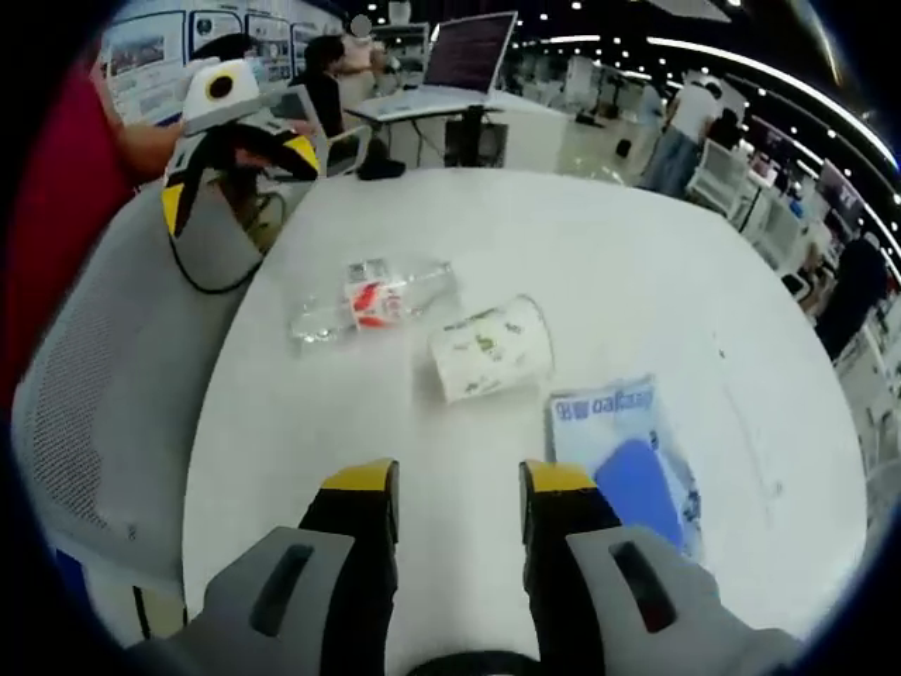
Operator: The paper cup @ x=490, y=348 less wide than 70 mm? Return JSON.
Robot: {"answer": true}
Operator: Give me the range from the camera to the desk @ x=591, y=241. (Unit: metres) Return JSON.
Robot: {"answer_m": 0.400}
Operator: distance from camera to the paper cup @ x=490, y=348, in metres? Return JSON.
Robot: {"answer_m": 0.197}
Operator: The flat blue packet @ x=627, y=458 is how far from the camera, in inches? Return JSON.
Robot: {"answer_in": 7.3}
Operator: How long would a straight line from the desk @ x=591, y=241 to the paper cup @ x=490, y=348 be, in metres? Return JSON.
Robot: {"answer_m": 0.308}
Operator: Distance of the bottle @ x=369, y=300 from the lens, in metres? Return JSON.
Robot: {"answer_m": 0.239}
